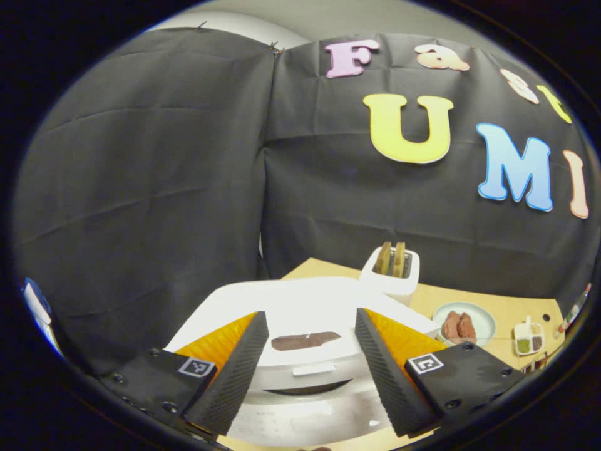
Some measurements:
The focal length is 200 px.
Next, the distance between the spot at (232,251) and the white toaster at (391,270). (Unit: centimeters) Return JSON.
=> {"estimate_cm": 72.3}
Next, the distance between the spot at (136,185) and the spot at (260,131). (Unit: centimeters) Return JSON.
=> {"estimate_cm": 64.8}
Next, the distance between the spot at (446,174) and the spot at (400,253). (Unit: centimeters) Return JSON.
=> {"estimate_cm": 38.9}
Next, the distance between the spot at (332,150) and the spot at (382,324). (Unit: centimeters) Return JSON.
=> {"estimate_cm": 77.6}
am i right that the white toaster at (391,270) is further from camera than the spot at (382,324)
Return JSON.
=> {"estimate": true}
